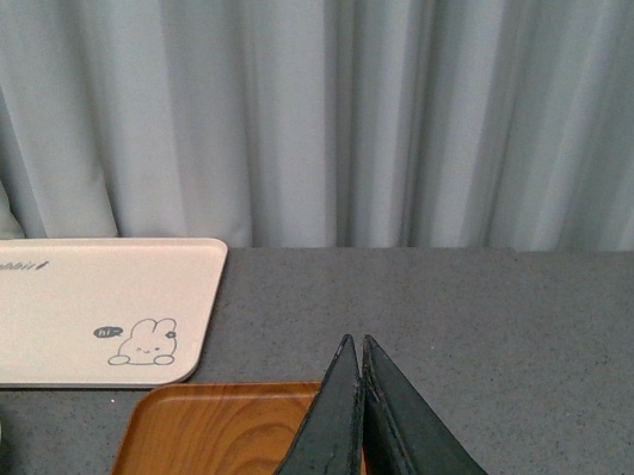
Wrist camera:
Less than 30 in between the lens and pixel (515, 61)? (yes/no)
yes

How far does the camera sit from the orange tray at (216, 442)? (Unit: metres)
approximately 0.404 m

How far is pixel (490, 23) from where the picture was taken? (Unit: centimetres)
approximately 55.3 cm

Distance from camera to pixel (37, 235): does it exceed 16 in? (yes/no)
yes

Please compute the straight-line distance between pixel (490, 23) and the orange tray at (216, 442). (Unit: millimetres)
approximately 533 mm

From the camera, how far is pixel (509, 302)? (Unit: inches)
approximately 22.9 in

